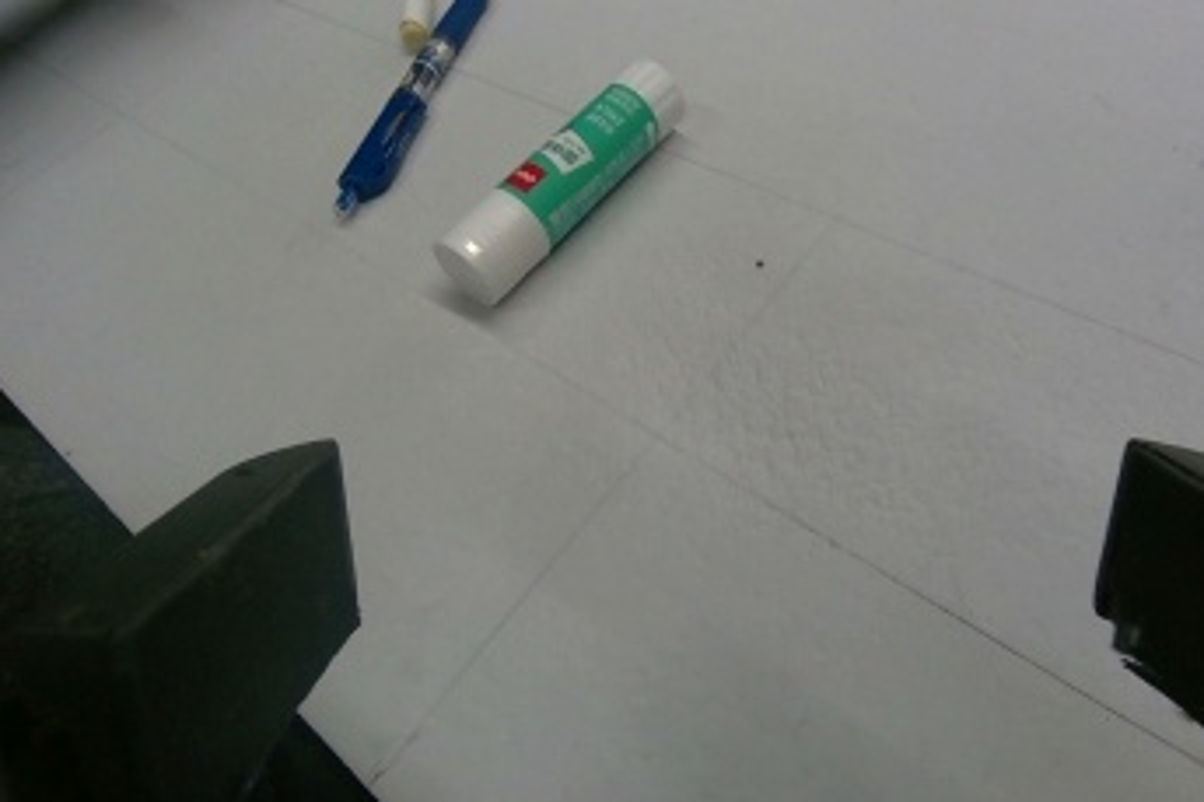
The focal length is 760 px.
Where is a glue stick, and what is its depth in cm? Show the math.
Location: (523, 218)
Edge pixels: (535, 151), (590, 209)
Apparent size = √((590 − 535)² + (209 − 151)²) = 80 px
Real size ≈ 2.4 cm
Distance = focal length × real size / apparent size = 760 × 2.4 / 80 = 22.8 cm
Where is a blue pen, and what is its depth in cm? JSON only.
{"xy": [372, 166], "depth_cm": 27.4}
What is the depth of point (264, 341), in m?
0.251
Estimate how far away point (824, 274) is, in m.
0.226
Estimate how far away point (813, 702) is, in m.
0.167
